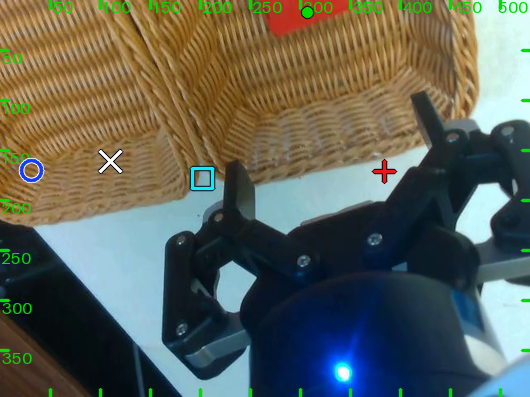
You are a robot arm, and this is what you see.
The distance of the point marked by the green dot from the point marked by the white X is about 9 inches.
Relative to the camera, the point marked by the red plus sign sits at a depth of 17 inches.
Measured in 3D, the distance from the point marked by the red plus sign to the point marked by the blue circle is 12 inches.
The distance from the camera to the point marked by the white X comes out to 17 inches.
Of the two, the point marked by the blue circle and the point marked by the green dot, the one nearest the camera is the point marked by the green dot.
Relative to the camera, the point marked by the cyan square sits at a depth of 18 inches.
